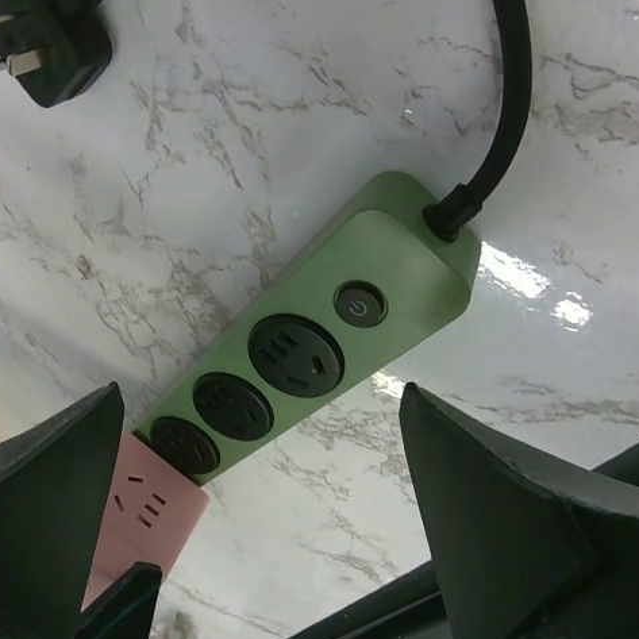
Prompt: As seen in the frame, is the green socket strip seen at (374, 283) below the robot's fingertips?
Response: no

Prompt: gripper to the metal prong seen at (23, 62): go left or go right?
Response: left

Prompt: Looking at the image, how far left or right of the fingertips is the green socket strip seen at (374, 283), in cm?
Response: right 3.6

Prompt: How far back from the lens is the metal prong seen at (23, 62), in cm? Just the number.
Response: 16.4

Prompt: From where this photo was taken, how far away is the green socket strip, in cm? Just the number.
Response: 16.3

